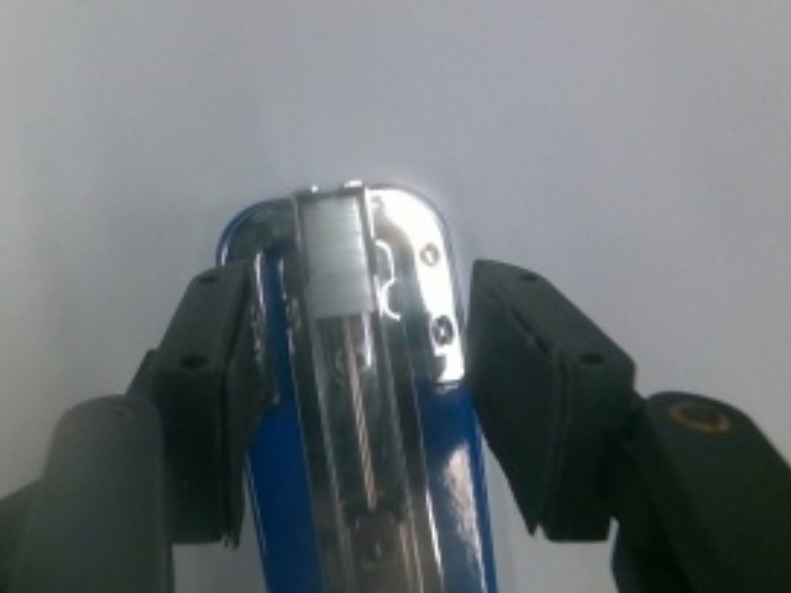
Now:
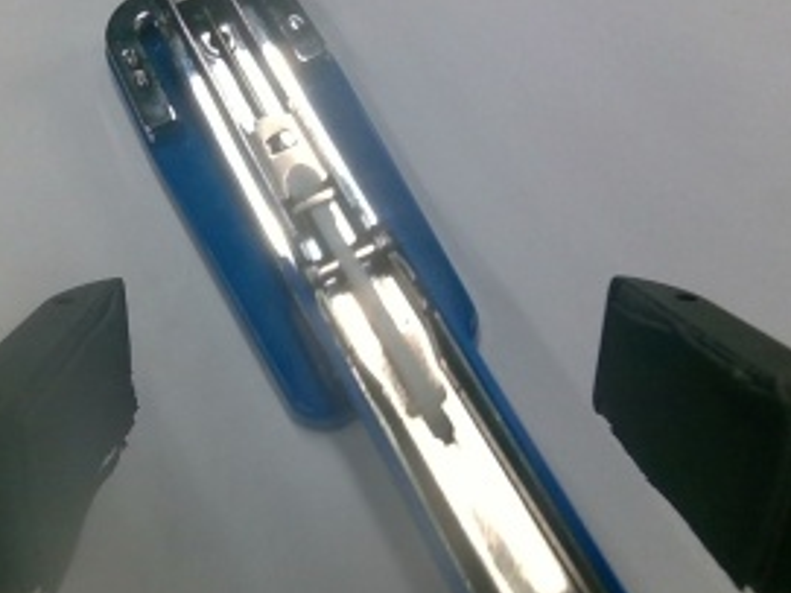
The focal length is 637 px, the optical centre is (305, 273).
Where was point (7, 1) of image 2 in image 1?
[121, 98]
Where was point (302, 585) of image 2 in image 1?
out of view
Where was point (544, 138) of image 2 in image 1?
hidden
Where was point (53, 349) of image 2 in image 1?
on the gripper
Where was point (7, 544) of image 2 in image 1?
on the gripper
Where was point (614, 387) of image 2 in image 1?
on the gripper
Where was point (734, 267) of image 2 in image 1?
out of view
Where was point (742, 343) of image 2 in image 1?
on the gripper
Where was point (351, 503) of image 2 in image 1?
out of view
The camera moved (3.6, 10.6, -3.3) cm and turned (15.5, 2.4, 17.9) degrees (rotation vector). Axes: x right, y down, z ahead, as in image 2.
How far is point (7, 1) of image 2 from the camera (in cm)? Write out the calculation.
Same point in image 1: (121, 98)
Lens distortion: small
Corrected for the turn = (121, 98) rotated by (-15.5, -2.4, -17.9) degrees = (79, 338)
Parallax in y = 338 - 1 = 337 px
Pixels from centre = 338 - 273 = 65 px
Depth = (focal length · move down - pixels from centre · move ahead) / parallax = (637 · 10.6 - 65 · (-3.3)) / 337 = (6752.2 - (-214.5)) / 337 = 6966.7 / 337 = 20.7 cm
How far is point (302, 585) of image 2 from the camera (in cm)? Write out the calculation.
Same point in image 1: out of view, so can't triangulate
Depth ≈ 13.6 cm
